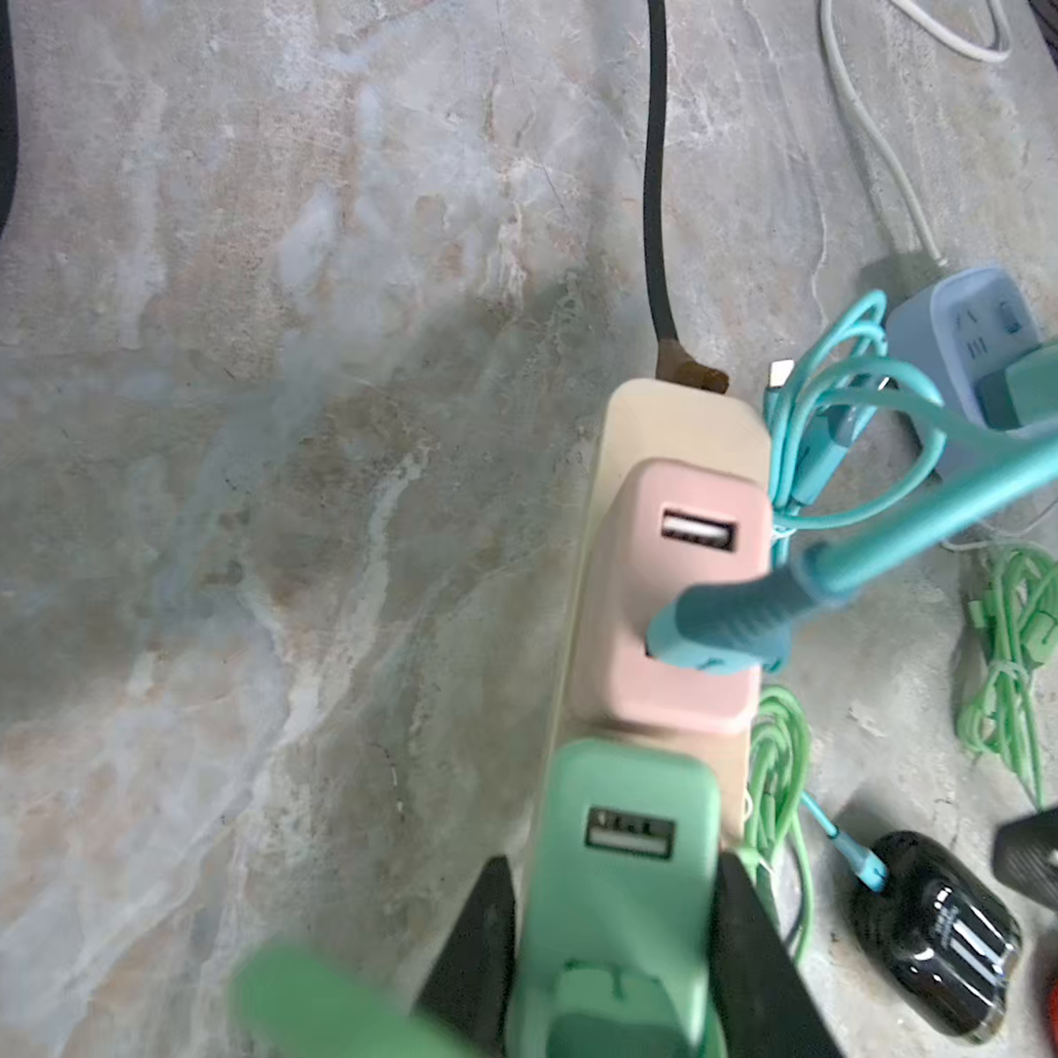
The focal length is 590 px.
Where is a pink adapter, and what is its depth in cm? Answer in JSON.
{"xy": [689, 519], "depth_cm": 9.8}
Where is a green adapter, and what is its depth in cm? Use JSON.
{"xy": [614, 953], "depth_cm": 7.8}
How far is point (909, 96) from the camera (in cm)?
35.5
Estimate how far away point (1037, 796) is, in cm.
27.1
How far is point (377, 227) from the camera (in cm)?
20.1
